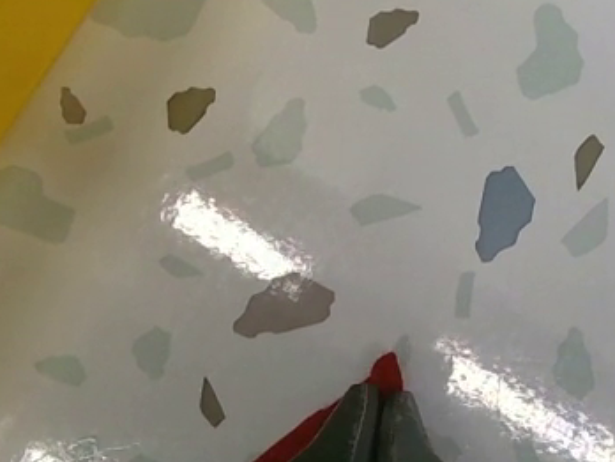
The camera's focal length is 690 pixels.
the point at 69,438 ↔ the point at 501,23 distance (inches)	5.3
real distance the point at 598,338 to the point at 501,400 (inches)	1.0
the point at 69,438 observed depth (inches)	6.2
spatial distance the point at 610,53 to the point at 7,393 (inches)	6.1
the point at 7,393 distance from lens (inches)	6.3
camera-to-point at 501,23 distance (inches)	6.2
